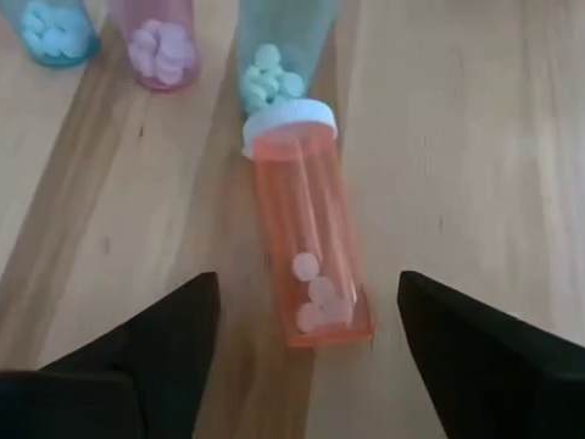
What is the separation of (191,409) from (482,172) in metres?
0.114

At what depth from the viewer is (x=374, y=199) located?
0.411ft

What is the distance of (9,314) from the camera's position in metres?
0.099

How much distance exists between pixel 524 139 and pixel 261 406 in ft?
0.406

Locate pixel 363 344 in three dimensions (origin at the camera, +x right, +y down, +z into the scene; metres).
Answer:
(0.020, 0.035, 0.111)

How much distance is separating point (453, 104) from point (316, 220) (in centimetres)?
6.8

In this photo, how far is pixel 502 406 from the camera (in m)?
0.067

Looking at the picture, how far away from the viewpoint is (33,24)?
111 millimetres

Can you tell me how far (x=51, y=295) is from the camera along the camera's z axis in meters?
0.102

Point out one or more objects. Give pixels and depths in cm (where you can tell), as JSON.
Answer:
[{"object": "teal bottle", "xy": [276, 61]}, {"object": "pink-orange medicine bottle", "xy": [313, 244], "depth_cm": 11.6}]

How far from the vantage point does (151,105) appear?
0.124 metres

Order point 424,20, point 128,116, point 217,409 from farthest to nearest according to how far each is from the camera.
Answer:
point 424,20, point 128,116, point 217,409

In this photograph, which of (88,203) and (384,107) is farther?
(384,107)

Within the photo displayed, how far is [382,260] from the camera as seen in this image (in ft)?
0.392

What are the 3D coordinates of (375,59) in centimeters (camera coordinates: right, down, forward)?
(3.0, -5.7, 14.2)

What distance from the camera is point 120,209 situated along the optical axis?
112 mm

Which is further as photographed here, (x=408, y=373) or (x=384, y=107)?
(x=384, y=107)
